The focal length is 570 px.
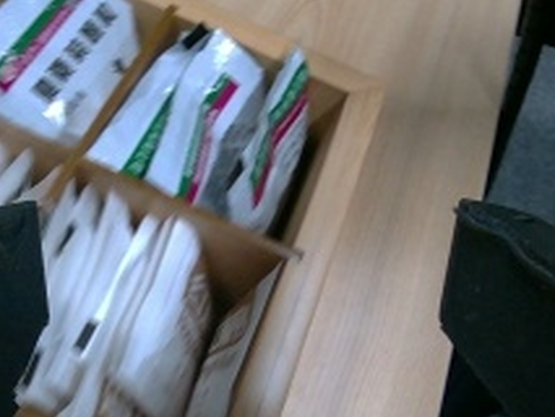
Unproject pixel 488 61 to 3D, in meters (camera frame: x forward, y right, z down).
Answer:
(0.355, 0.122, -0.085)

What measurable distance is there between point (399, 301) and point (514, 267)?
0.182 metres

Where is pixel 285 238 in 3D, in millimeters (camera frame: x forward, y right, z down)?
(176, 2, 9)

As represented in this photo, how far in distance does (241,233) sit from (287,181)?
44 mm

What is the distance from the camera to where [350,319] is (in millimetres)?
244

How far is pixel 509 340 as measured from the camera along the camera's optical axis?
3.12 inches

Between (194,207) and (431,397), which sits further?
(431,397)

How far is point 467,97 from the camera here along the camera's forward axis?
33.5cm

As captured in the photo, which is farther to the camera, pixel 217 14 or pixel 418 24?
pixel 418 24

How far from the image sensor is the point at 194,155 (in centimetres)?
17.8

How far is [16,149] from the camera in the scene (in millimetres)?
159

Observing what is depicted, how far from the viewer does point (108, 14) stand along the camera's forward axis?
191 millimetres

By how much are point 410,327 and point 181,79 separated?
0.472ft

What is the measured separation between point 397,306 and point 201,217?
126mm

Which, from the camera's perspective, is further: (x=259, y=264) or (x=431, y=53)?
(x=431, y=53)

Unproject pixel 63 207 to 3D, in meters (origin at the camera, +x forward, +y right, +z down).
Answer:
(0.150, -0.059, 0.000)

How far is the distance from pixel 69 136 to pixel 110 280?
0.051 m

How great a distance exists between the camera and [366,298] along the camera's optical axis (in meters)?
0.251

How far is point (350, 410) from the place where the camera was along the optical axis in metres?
0.224

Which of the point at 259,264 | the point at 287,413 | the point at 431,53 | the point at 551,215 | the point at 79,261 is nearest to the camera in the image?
the point at 79,261

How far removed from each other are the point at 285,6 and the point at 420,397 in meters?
0.219

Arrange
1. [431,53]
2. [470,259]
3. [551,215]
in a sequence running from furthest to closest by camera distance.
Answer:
[551,215], [431,53], [470,259]

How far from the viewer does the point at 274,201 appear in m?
0.192
